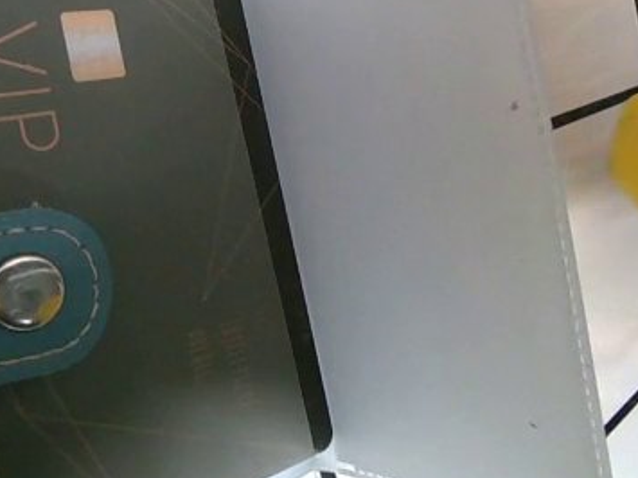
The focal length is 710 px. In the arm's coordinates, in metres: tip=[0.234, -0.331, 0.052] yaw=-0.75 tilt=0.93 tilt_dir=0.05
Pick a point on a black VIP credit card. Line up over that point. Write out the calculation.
Black VIP credit card: pixel (97, 99)
Where the gripper would land: (184, 413)
Offset right in the image ≈ -0.018 m
Offset up in the image ≈ 0.050 m
Image right, in the arm's axes = (cos(yaw), sin(yaw)) = (cos(-0.75), sin(-0.75)) = (0.732, -0.682)
Image up, in the arm's axes = (-sin(yaw), cos(yaw)) = (0.682, 0.732)
Move = offset right × image right + offset up × image up = -0.018 × (0.732, -0.682) + 0.050 × (0.682, 0.732) = (0.021, 0.049) m
New position = tip + move = (0.234, -0.331) + (0.021, 0.049) = (0.255, -0.282) m
Length of the move = √(0.021² + 0.049²) = 0.053 m
Lined up already (within 0.02 m)? 0.053 ≥ 0.02, so no
